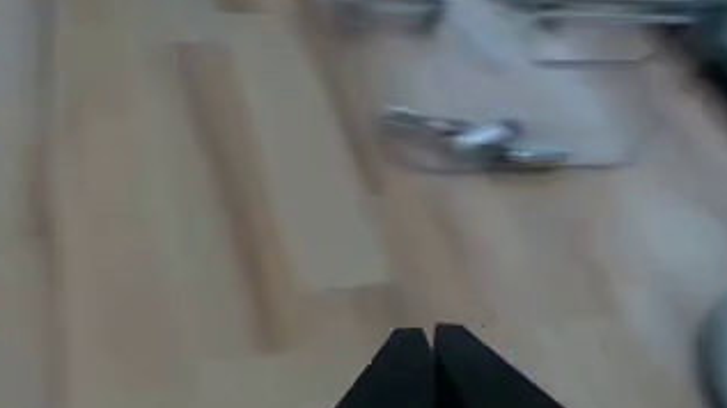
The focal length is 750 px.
Using depth, how far is point (x=652, y=67) from point (x=278, y=115)?
Answer: 24.6 cm
Using depth, how far is point (x=147, y=124) from point (x=723, y=184)?
Answer: 30.0 cm
Using depth, how far is point (x=482, y=5) from point (x=631, y=186)?
Answer: 16.9 cm
Report the depth value at point (x=278, y=115).
Answer: 37.9 cm
Does point (x=652, y=67) sit beyond the 20 cm mark from the camera? Write 1 for yes and 0 for no.
Answer: 1
Depth-wise, point (x=482, y=5) or point (x=723, y=184): which comes first?
Answer: Point (x=723, y=184)
Say which is more distant from the camera: point (x=631, y=186) or point (x=352, y=223).
Answer: Point (x=631, y=186)
